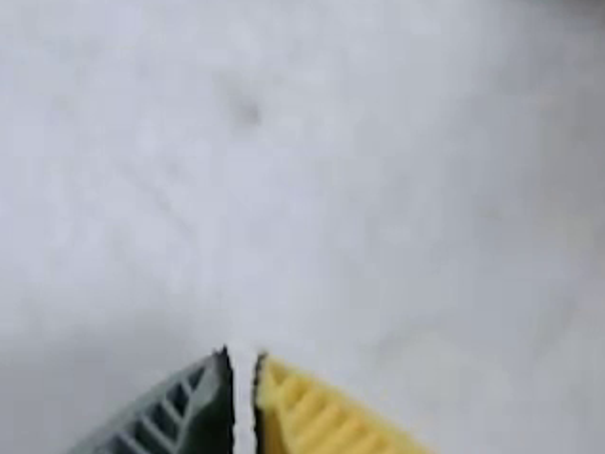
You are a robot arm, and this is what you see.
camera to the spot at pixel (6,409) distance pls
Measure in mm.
Approximately 150 mm.
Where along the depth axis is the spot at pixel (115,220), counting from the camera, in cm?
That's 15.5 cm.
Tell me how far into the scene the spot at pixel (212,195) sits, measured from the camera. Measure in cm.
That's 15.5 cm.
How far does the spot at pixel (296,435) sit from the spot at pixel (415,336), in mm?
That's roughly 43 mm.
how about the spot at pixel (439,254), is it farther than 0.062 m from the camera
yes
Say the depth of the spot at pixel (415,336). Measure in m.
The depth is 0.150 m.
